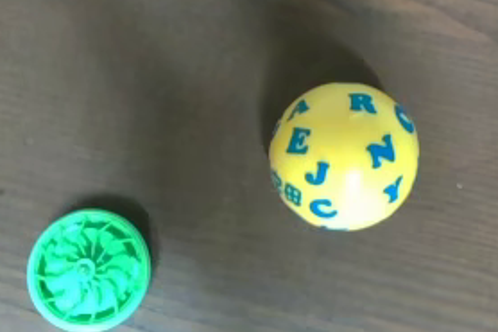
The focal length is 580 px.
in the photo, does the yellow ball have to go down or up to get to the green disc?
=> Down
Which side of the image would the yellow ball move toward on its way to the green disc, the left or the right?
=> Left
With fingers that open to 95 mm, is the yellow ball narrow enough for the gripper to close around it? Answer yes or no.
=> Yes
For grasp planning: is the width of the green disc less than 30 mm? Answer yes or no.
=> No
